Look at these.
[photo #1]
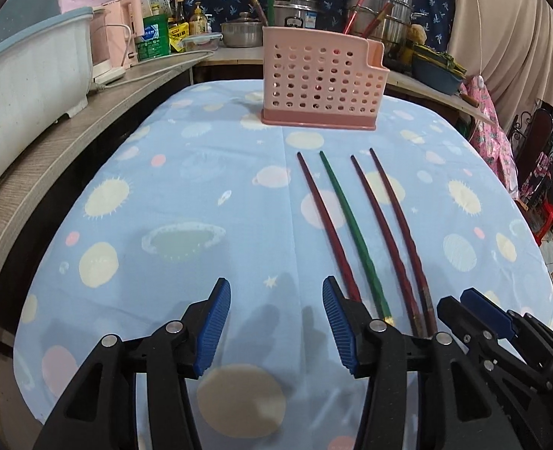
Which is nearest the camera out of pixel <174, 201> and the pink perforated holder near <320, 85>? Pixel <174, 201>.
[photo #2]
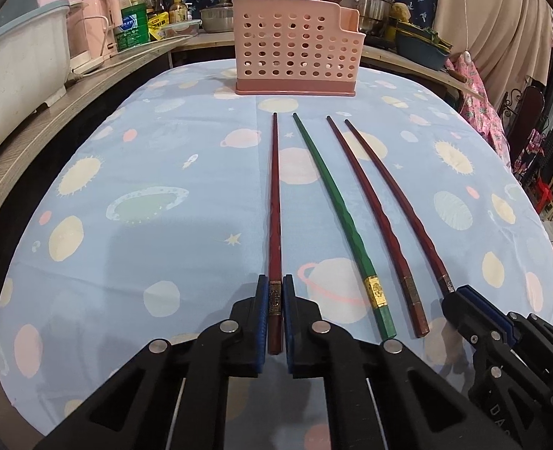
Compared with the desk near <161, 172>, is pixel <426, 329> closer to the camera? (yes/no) Yes.
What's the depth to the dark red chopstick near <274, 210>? About 161 mm.
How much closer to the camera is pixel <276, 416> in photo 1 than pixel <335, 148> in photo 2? 105 mm.
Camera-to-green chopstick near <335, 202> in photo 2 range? About 167 mm.
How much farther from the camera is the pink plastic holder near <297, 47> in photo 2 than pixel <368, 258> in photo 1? 65 mm.
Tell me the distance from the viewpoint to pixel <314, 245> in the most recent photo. About 147 mm.
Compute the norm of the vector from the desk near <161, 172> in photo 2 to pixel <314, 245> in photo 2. About 146 mm.
